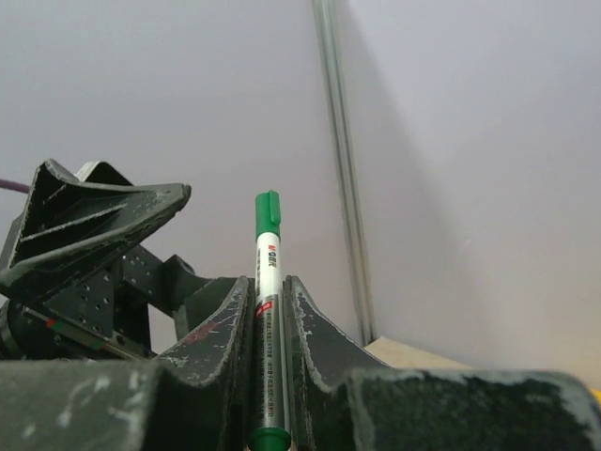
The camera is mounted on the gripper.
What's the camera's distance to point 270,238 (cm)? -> Roughly 18.2 centimetres.
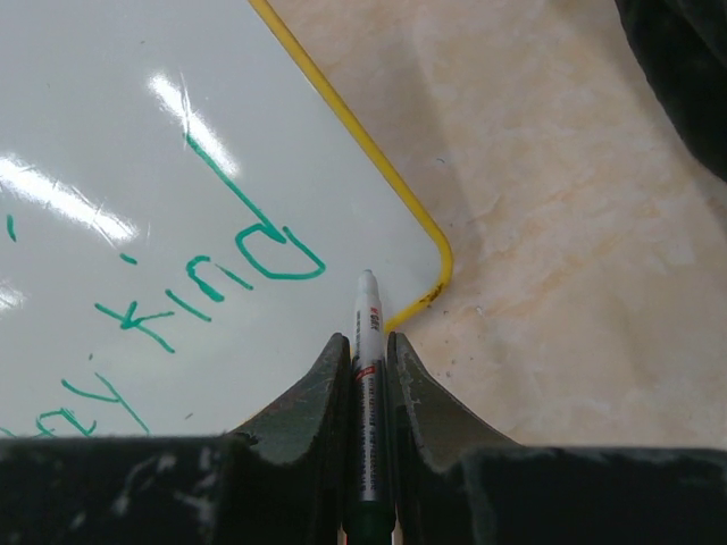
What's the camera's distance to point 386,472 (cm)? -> Roughly 9.6 centimetres.
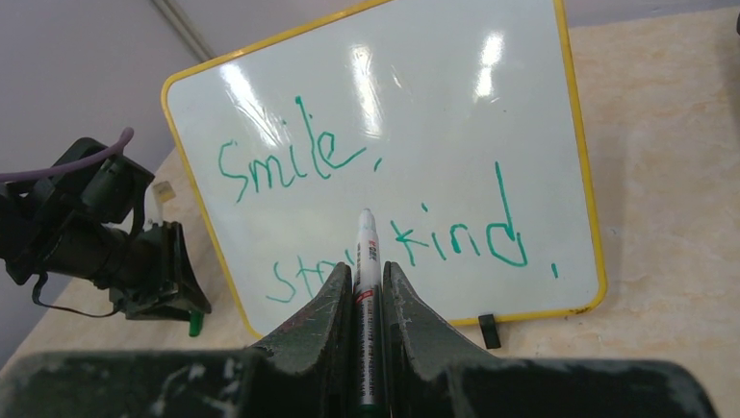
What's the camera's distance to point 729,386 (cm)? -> Roughly 28.8 centimetres.
